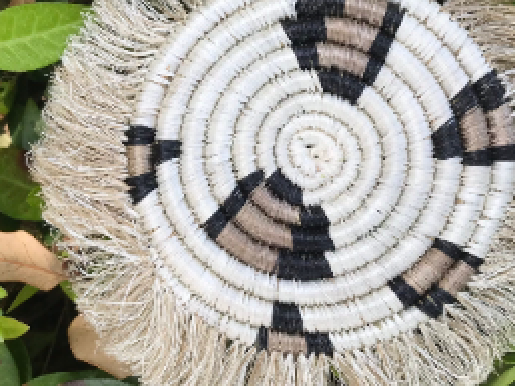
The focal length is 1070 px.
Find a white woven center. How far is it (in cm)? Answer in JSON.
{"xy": [321, 159], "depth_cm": 32.6}
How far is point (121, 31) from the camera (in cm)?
33.4
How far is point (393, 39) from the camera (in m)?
0.33
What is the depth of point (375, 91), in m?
0.33
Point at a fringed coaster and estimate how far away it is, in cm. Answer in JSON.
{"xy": [313, 165], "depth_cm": 32.6}
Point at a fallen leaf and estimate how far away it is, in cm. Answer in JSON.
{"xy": [5, 255], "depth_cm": 35.8}
